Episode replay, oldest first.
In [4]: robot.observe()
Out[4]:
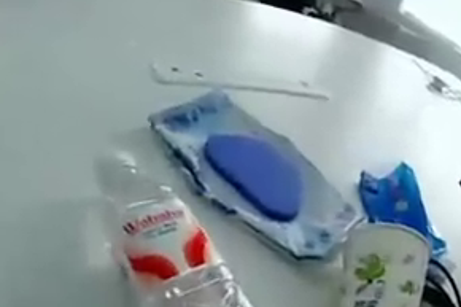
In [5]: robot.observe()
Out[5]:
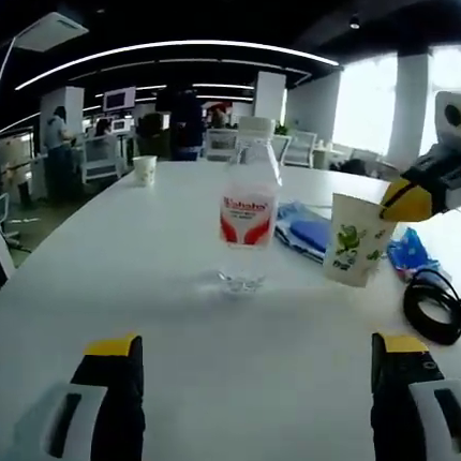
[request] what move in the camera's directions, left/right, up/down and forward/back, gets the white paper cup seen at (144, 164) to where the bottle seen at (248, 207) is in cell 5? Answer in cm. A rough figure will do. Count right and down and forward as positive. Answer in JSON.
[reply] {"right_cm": 29, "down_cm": 19, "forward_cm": -37}
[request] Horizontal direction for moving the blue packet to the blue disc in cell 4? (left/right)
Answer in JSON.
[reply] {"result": "left"}
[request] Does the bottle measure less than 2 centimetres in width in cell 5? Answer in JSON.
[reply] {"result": false}
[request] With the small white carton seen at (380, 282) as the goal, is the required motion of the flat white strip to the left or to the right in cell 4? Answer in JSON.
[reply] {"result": "right"}
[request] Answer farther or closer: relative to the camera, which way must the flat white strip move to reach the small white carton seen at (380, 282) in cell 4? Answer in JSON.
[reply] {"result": "closer"}
